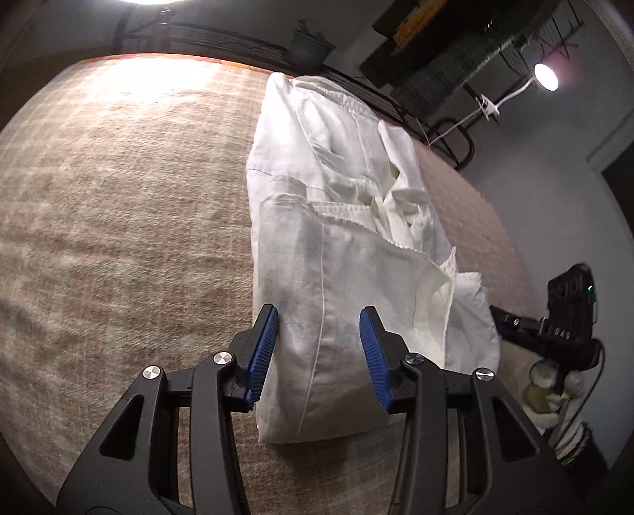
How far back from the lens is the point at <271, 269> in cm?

12.8 cm

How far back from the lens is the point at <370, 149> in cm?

28.5 cm

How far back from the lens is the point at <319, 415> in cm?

10.8 cm

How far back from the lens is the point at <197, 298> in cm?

13.6 cm

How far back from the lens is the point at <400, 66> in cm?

65.0 cm

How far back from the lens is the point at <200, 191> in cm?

17.1 cm

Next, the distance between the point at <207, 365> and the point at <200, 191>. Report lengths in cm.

14.2 cm

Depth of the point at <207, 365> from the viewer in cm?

7.2 cm

